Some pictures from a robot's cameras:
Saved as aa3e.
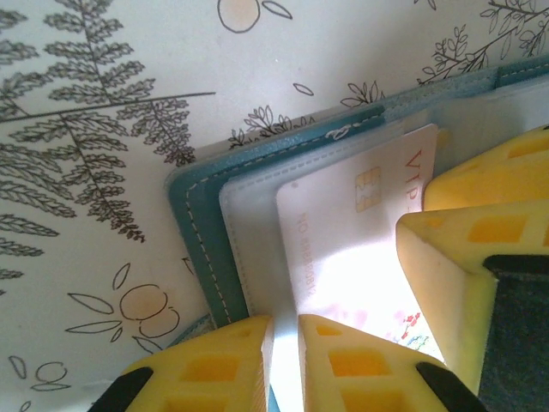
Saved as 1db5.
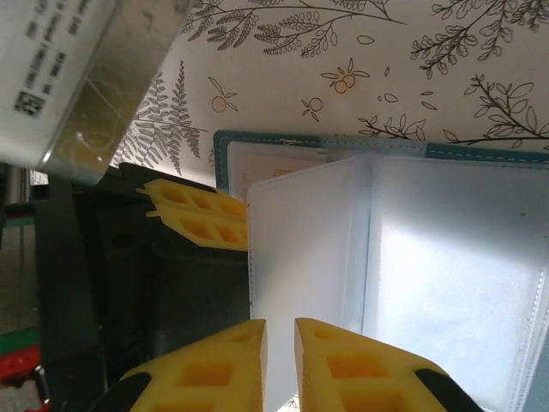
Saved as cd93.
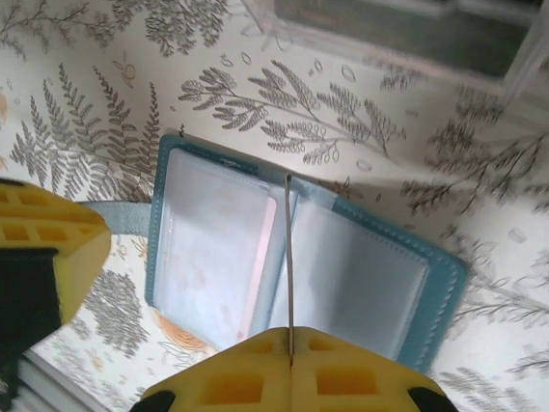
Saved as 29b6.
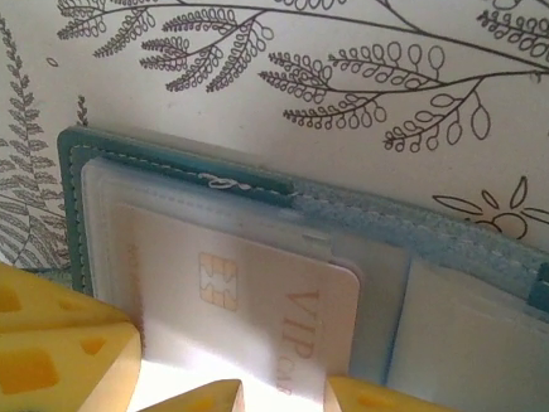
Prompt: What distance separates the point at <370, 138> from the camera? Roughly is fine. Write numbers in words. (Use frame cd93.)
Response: One hundred forty-nine millimetres.

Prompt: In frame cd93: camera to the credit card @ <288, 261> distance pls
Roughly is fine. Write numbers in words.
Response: One hundred sixty-six millimetres.

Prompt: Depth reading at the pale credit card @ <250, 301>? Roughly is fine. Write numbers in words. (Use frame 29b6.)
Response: Ninety-two millimetres.

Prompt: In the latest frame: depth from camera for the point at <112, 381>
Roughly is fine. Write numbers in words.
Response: Ninety-four millimetres.

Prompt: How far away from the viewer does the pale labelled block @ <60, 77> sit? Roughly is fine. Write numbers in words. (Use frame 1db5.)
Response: Fifty-three millimetres.

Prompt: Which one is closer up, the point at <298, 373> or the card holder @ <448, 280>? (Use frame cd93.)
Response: The point at <298, 373>.

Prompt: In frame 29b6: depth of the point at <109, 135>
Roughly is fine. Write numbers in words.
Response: One hundred seven millimetres.

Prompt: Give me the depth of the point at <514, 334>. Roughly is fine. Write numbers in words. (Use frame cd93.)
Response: One hundred forty millimetres.

